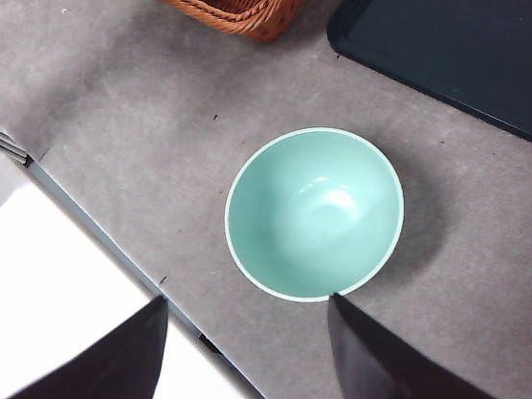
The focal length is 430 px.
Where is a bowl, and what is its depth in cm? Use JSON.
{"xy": [315, 211], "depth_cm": 33.6}
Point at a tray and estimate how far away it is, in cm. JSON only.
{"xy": [449, 44], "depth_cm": 33.6}
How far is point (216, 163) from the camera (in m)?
0.391
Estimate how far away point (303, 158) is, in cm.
32.2
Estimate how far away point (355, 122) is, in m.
0.352
